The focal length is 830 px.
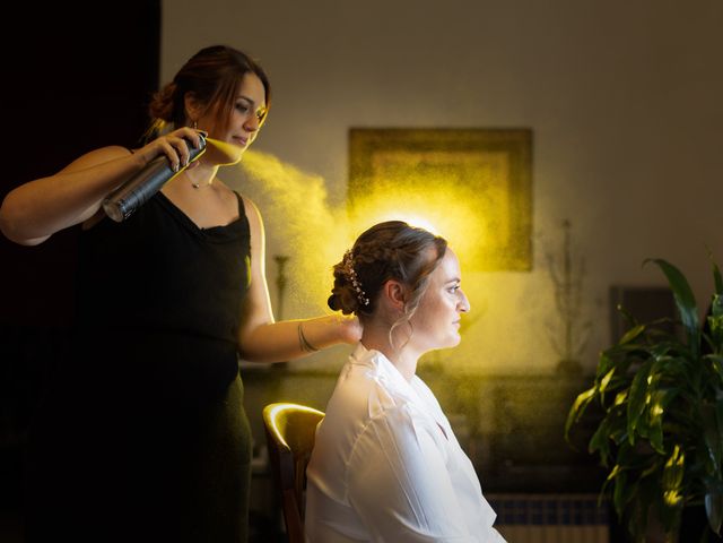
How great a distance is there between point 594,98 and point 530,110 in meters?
0.31

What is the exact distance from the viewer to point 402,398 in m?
1.28

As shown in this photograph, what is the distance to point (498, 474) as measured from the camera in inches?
132

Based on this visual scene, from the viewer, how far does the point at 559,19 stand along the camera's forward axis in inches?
149

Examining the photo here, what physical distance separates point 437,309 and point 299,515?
416 mm

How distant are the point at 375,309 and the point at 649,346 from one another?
1.15 m

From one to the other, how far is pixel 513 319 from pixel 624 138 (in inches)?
39.1

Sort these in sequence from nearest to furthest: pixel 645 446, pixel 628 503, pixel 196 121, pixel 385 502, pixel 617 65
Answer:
pixel 385 502
pixel 196 121
pixel 628 503
pixel 645 446
pixel 617 65

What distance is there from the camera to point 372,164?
3.51 meters

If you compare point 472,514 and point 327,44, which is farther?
point 327,44

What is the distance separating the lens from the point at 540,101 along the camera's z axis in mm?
3781

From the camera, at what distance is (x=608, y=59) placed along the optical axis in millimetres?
3814

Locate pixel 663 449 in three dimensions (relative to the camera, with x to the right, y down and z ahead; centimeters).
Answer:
(82, 48, 224)

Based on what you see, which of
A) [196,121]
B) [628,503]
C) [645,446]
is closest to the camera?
[196,121]

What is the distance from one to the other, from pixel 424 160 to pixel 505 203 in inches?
17.4

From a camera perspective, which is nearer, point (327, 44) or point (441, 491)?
point (441, 491)

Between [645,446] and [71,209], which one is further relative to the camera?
[645,446]

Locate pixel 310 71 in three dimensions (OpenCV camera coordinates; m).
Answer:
(-0.22, -0.87, 3.59)

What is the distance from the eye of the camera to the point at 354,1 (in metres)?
3.63

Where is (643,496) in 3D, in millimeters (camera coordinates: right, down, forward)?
(787, 626, 2309)

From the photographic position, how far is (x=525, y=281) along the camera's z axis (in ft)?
12.2

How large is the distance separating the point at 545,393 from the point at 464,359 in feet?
1.23

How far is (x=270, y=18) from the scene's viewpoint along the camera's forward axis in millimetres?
3510
